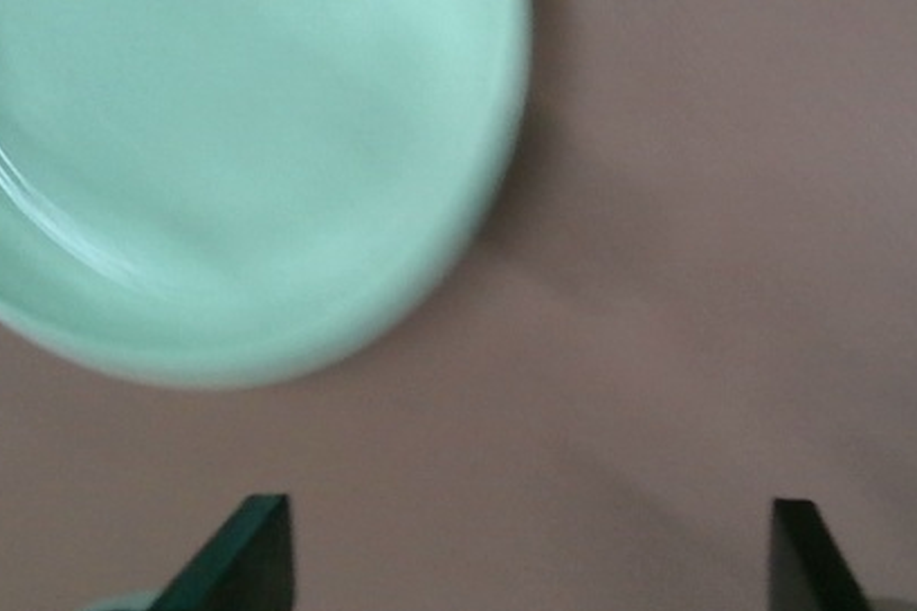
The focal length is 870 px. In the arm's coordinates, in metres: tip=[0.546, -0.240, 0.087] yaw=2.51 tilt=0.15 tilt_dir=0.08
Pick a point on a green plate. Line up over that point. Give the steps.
Green plate: at (309, 124)
Where the gripper would land: (585, 375)
Gap right in the image ≈ -0.075 m
Gap up in the image ≈ 0.075 m
Image right, in the arm's axes = (cos(yaw), sin(yaw)) = (cos(2.51), sin(2.51)) = (-0.807, 0.590)
Image up, in the arm's axes = (-sin(yaw), cos(yaw)) = (-0.590, -0.807)
Move = gap right · image right + gap up · image up = -0.075 · (-0.807, 0.590) + 0.075 · (-0.590, -0.807) = (0.016, -0.105) m
Goal = tip + move = (0.546, -0.240) + (0.016, -0.105) = (0.562, -0.345) m
Length of the move = √(0.016² + (-0.105)²) = 0.106 m
Lined up before moving (within 0.02 m)? 0.106 ≥ 0.02, so no
